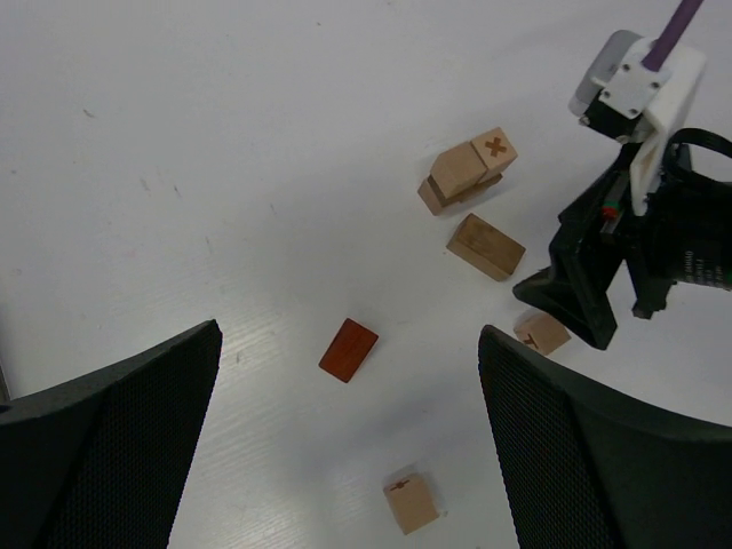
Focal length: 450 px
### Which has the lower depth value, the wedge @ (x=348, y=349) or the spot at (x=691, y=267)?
The spot at (x=691, y=267), I think.

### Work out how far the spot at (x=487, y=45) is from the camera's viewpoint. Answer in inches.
18.7 inches.

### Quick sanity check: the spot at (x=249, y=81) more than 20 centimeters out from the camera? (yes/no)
Yes

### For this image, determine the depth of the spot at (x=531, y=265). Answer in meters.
It's about 0.427 meters away.

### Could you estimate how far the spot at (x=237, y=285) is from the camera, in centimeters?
The camera is 38.7 centimeters from the spot at (x=237, y=285).

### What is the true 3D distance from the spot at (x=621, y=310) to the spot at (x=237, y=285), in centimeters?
My estimate is 36.1 centimeters.

